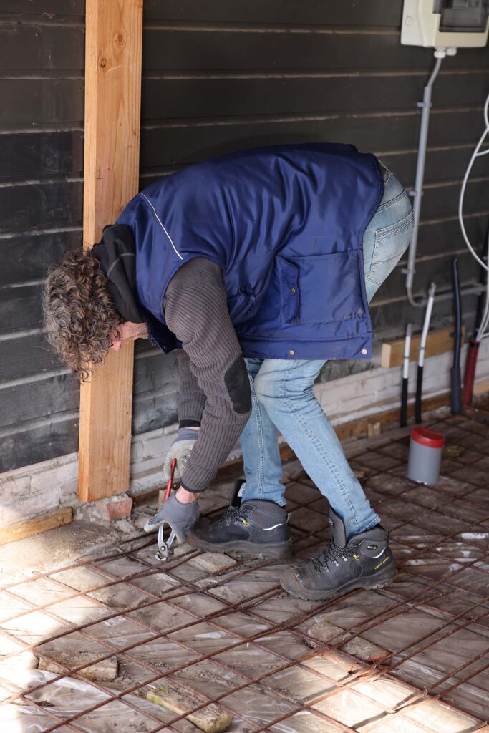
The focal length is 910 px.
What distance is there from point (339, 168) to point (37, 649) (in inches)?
58.0

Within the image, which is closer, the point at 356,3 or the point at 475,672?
the point at 475,672

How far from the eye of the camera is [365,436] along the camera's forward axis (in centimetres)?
394

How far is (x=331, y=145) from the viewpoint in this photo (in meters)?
2.56

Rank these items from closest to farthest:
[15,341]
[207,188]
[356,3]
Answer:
[207,188] < [15,341] < [356,3]

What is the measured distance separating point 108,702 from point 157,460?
118 centimetres

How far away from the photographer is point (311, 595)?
2.64m

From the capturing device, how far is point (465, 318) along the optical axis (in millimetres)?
4324

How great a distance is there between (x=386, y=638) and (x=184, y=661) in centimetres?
56

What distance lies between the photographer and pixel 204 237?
2188 millimetres

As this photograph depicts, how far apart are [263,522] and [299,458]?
334 millimetres

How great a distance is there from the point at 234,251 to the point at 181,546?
1106mm

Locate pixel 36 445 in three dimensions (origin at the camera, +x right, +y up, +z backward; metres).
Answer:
(-0.65, -0.25, -2.85)

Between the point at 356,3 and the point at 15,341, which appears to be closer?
the point at 15,341

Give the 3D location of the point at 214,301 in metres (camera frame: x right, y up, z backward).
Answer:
(-0.07, 0.15, -2.13)

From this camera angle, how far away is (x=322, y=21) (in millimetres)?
3211

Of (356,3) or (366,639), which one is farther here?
(356,3)

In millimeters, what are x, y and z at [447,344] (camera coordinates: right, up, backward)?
(932, 100, -4191)

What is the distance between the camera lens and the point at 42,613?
2510mm

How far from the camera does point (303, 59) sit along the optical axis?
10.5 feet

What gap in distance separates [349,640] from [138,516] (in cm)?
94

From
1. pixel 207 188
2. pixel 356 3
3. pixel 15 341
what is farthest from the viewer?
pixel 356 3

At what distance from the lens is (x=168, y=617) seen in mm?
2535
